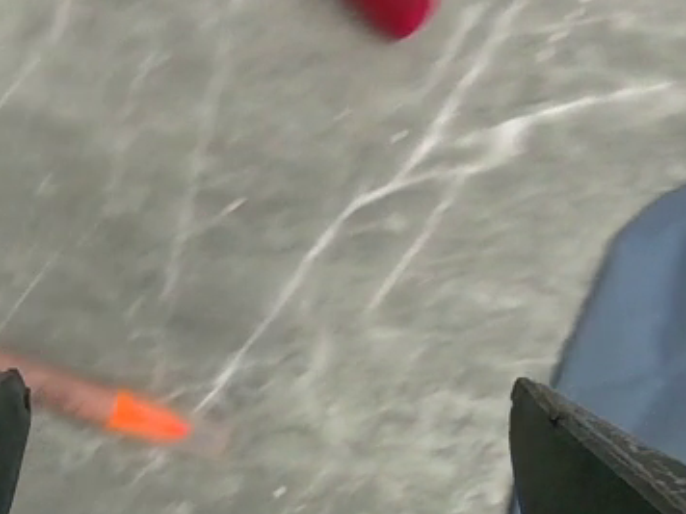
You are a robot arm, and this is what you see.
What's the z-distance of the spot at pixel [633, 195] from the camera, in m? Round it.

Somewhere near 0.34 m.

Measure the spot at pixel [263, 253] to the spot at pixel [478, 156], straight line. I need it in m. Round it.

My estimate is 0.09 m.

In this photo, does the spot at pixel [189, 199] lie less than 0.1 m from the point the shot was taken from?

No

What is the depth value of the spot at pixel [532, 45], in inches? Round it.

Estimated at 12 in.

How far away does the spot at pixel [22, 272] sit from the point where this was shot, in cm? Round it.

The depth is 23 cm.

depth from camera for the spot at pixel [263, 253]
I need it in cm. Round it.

Maybe 26 cm.

